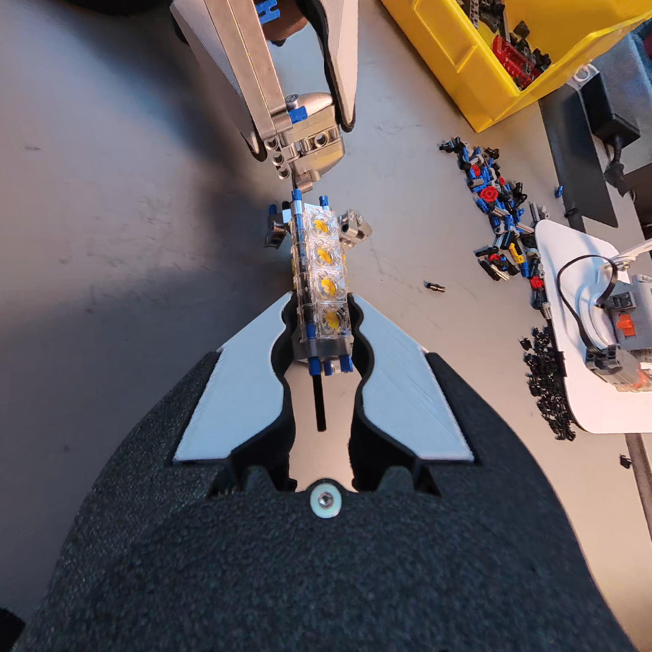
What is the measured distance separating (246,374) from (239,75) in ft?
0.37

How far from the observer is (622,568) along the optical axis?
0.23 metres

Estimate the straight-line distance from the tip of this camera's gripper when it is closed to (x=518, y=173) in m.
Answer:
0.33

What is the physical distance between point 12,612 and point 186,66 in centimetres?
31.4

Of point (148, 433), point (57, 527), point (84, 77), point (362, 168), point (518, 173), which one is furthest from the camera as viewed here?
point (518, 173)

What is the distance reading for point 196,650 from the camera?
36mm

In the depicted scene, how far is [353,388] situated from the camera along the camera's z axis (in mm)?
184

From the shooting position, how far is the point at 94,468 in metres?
0.13

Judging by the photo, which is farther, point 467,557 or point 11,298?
point 11,298

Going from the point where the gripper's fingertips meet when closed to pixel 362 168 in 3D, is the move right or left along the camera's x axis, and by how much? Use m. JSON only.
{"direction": "right", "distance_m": 0.031}

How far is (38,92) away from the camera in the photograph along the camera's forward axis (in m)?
0.16

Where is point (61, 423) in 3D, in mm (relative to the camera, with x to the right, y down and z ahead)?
(-123, 45, 127)

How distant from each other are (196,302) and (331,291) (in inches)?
3.29

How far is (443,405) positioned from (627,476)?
0.34m

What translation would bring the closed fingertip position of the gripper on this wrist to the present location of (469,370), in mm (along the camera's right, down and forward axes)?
(117, 51, 70)

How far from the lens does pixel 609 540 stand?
23.1 cm

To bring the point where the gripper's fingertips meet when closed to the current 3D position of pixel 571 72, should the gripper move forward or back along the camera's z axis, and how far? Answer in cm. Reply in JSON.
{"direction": "forward", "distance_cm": 18.3}

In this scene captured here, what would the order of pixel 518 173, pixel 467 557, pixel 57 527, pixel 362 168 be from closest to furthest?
pixel 467 557, pixel 57 527, pixel 362 168, pixel 518 173

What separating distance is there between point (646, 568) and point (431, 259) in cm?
32.9

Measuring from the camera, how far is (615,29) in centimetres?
24.1

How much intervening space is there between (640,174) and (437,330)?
7.256ft

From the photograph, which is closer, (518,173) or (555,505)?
(555,505)

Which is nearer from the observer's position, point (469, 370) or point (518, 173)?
point (469, 370)

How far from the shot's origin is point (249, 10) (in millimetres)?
93

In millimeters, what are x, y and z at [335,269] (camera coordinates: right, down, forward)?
(5, -29, 142)

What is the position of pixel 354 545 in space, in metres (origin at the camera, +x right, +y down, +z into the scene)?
(0.005, 0.037, 0.046)

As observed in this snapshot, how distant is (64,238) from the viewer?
0.14 metres
